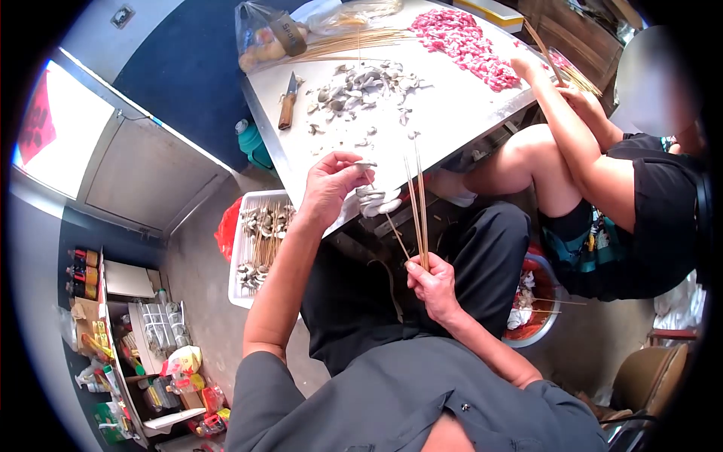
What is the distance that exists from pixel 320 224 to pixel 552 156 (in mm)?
433

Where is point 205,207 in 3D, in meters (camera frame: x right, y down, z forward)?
(-0.932, -0.146, 1.165)

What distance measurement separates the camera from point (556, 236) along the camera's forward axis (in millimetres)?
401

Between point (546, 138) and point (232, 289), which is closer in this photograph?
point (546, 138)

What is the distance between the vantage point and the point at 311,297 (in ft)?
1.48

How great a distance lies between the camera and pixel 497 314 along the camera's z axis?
361mm

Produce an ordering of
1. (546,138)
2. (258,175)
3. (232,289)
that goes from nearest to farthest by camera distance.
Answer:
(546,138) < (232,289) < (258,175)

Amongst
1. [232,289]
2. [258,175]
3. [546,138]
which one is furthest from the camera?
[258,175]

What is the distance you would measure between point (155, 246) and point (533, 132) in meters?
1.95

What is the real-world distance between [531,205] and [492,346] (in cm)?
65.0

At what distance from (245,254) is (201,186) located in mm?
824

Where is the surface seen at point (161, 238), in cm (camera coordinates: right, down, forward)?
(-137.6, 4.4, 116.5)

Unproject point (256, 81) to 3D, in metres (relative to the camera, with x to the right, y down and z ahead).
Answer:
(-0.354, -0.516, 0.609)

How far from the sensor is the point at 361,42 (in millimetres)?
517

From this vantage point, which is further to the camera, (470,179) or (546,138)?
(470,179)

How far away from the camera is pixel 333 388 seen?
24.9 centimetres

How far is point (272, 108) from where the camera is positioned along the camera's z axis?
0.54 metres

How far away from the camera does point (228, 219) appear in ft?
2.67

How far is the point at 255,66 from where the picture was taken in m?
0.60

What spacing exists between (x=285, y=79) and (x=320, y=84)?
15.5cm

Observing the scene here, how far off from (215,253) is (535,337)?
4.695ft

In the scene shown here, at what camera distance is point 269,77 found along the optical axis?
0.59 metres
